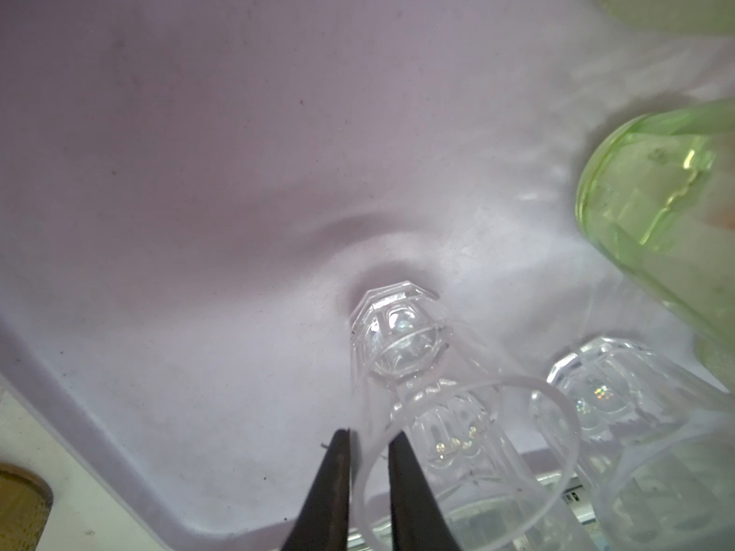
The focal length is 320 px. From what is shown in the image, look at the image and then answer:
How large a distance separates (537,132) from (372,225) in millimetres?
69

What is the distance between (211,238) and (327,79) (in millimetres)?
69

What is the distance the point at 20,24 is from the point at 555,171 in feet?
0.589

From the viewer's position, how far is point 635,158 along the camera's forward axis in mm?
103

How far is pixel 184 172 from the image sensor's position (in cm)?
11.1

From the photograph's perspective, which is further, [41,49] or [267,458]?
[267,458]

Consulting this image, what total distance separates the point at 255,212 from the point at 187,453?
0.434ft

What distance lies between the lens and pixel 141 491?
172 millimetres

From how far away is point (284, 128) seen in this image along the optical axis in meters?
0.108

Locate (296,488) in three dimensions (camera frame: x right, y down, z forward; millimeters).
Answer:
(-42, 119, 189)

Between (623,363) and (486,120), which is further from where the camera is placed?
(623,363)

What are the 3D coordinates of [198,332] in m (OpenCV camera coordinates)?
(-0.074, 0.023, 0.139)

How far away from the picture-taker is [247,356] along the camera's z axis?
0.147 metres

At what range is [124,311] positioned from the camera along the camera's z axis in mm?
131

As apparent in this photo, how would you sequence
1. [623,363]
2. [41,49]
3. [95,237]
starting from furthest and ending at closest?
[623,363] → [95,237] → [41,49]

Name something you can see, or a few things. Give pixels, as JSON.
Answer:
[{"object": "clear faceted glass", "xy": [397, 331]}]

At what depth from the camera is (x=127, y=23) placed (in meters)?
0.093

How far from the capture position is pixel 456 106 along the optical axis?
11.0cm
